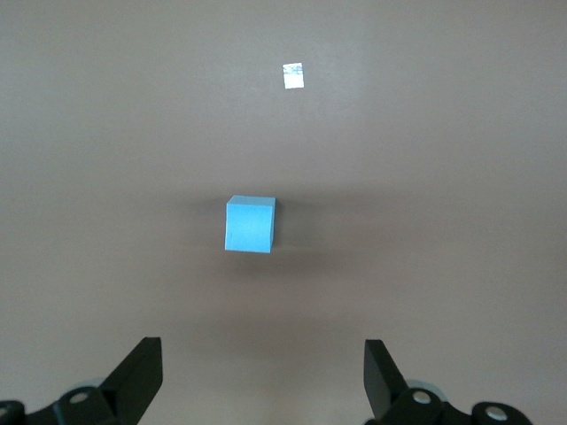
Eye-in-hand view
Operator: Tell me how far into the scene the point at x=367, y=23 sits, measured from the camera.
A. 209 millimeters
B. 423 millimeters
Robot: B
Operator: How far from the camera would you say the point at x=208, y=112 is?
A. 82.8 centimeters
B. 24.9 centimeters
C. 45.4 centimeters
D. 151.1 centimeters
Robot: C
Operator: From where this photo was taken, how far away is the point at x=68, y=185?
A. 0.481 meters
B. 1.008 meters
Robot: A
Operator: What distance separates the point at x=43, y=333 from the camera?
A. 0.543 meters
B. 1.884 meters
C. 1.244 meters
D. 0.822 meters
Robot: A
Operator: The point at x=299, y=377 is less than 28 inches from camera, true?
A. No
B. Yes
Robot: B
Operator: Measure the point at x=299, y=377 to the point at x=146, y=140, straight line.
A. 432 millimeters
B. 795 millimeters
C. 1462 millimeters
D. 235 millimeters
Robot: A
